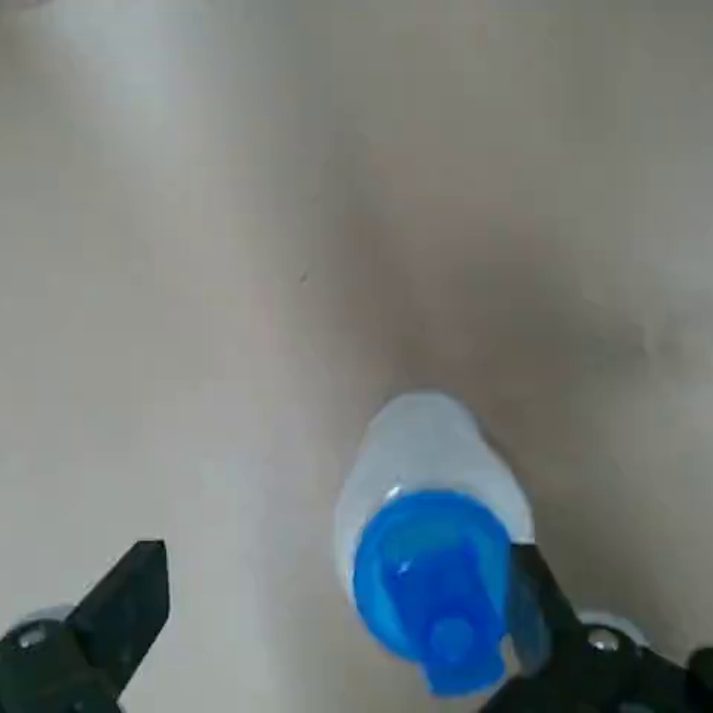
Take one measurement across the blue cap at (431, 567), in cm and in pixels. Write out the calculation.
True size ≈ 5.8 cm
Edges: (427, 676), (434, 490)
Size in pixels = sqrt((434 - 427)^2 + (676 - 490)^2) = 186 px
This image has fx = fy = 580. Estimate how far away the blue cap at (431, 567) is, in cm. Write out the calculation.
Distance = focal length * true size / size in pixels = 580 * 5.8 / 186 = 18.1 cm
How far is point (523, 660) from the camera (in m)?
0.120
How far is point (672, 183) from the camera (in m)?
0.426
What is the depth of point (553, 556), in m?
0.445
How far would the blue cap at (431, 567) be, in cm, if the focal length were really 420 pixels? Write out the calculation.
Distance = focal length * true size / size in pixels = 420 * 5.8 / 186 = 13.1 cm
